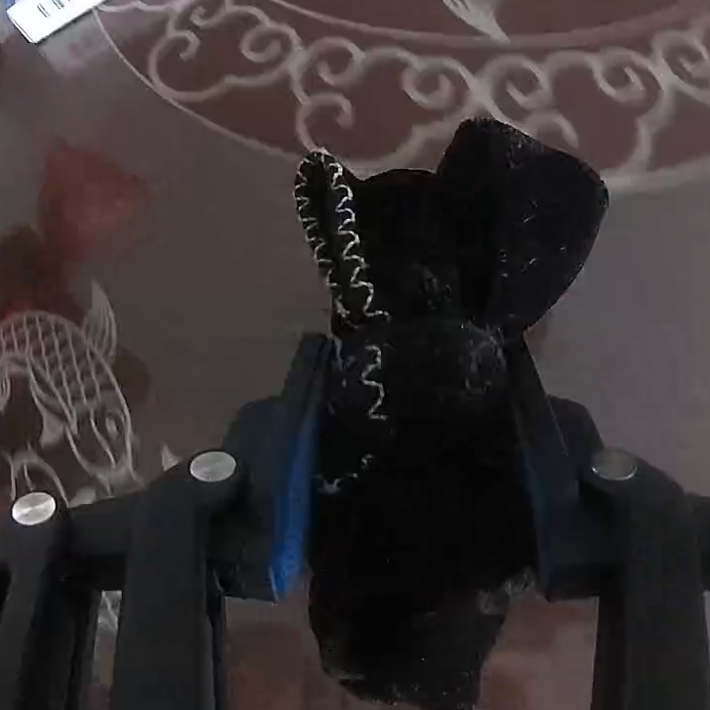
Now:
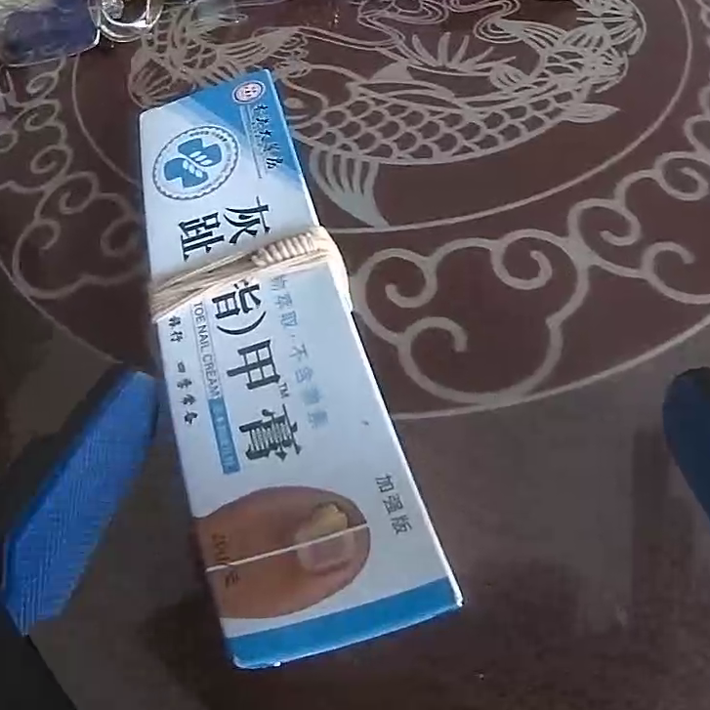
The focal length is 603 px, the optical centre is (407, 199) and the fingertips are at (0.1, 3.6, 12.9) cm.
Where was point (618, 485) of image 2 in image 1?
[690, 262]
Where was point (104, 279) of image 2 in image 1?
[249, 80]
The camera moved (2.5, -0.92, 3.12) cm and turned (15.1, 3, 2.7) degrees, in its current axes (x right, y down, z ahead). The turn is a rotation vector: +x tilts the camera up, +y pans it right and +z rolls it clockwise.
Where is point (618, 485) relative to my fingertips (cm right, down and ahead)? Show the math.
Match in image 1: (690, 262)
Lens distortion: too large to triangulate
Depth ≈ 11.0 cm
Right of the camera ≈ 4.4 cm
Down from the camera ≈ 6.0 cm
From the fingertips = (right, down, depth) - fingertips = (4.4, 6.0, 11.0) - (0.1, 3.6, 12.9) = (4.3, 2.4, -1.9) cm
Between the fingers? maybe
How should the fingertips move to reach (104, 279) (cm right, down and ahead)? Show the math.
Match in image 1: (249, 80)
Lens distortion: too large to triangulate
Depth ≈ 15.5 cm
Right of the camera ≈ -8.6 cm
Down from the camera ≈ 2.3 cm
From the fingertips = (right, down, depth) - fingertips = (-8.6, 2.3, 15.5) - (0.1, 3.6, 12.9) = (-8.7, -1.3, 2.6) cm
Between the fingers? no
